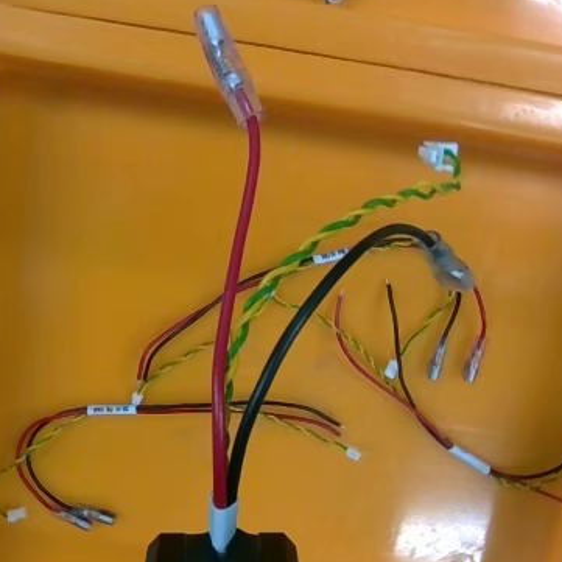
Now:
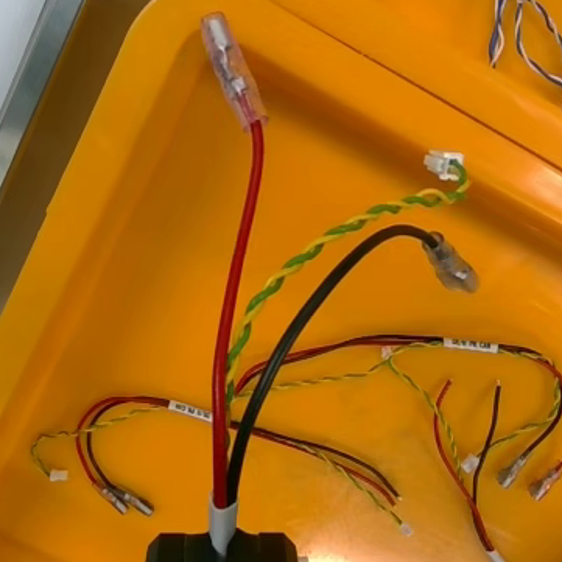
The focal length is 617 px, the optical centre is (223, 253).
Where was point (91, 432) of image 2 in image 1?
[25, 460]
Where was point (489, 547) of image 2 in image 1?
[448, 444]
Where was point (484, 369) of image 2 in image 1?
[369, 273]
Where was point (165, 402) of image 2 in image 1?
[84, 409]
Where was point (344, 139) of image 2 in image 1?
[142, 103]
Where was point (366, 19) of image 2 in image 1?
out of view
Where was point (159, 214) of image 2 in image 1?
[6, 234]
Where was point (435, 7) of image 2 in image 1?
out of view
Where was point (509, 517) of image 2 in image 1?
[456, 408]
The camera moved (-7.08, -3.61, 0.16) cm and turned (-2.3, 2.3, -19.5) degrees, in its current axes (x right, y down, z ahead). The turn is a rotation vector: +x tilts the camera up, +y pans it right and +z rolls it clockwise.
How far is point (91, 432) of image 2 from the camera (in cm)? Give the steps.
Same point in image 1: (25, 460)
Lens distortion: small
Corrected for the turn = (25, 460) rotated by (2.3, -2.3, 19.5) degrees = (-54, 354)
Disparity in x = -54 - 91 = -145 px
Pixels from centre = -54 - 223 = -277 px
Depth = (focal length × move right - pixels from centre × move ahead) / disparity = (617 × (-7.08) - (-277) × 0.16) / (-145) = (-4368.36 - (-44.32)) / (-145) = -4324.04 / (-145) = 29.8 cm
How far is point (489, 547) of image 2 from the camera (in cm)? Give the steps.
Same point in image 1: (448, 444)
Lens distortion: small
Corrected for the turn = (448, 444) rotated by (2.3, -2.3, 19.5) degrees = (348, 474)
Disparity in x = 348 - 489 = -141 px
Pixels from centre = 348 - 223 = 125 px
Depth = (focal length × move right - pixels from centre × move ahead) / disparity = (617 × (-7.08) - 125 × 0.16) / (-141) = (-4368.36 - 20) / (-141) = -4388.36 / (-141) = 31.1 cm
